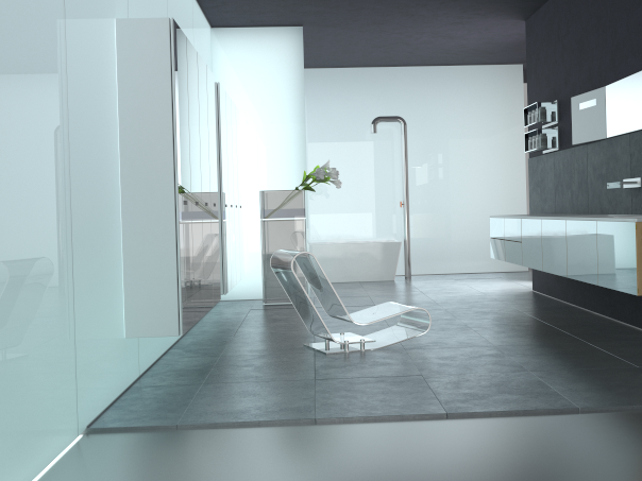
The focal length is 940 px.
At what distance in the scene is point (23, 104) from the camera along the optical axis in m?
4.44

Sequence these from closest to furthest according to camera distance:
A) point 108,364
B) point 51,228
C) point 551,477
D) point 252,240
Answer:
point 551,477
point 51,228
point 108,364
point 252,240

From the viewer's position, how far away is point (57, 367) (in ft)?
16.1

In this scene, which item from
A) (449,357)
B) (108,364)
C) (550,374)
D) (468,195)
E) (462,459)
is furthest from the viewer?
(468,195)

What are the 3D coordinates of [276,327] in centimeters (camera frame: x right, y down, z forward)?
(-46, 91, 992)

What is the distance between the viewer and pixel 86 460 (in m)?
4.82

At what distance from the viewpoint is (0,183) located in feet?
13.4

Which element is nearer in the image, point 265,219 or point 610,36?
point 610,36

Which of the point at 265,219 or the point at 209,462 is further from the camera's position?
the point at 265,219

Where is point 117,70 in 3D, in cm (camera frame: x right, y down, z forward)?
(-140, -118, 657)

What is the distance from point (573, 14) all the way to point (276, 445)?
744cm

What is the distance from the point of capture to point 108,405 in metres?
6.05

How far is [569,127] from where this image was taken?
10983mm

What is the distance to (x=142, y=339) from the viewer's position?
24.0 feet

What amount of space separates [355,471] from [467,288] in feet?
31.8

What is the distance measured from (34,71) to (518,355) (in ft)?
14.7

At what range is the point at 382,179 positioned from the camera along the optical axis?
55.5ft

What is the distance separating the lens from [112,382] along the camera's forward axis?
6.18m

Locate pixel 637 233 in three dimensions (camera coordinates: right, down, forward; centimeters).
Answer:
(227, -5, 666)

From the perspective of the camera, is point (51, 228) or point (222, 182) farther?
point (222, 182)

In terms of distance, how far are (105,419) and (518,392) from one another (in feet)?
8.40

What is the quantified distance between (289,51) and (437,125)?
15.3 feet

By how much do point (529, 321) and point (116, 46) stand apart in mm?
5227
